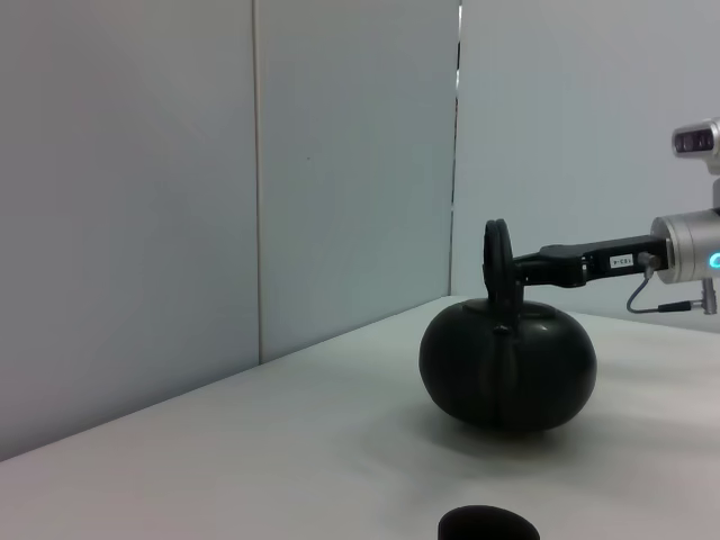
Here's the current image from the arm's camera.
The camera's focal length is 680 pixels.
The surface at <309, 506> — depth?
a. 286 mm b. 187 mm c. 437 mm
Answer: c
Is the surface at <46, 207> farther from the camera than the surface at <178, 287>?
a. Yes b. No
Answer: b
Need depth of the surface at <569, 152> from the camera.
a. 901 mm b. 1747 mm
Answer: a
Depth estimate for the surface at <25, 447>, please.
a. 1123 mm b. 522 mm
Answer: b
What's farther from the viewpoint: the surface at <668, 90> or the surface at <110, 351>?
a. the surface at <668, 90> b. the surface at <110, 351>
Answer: a
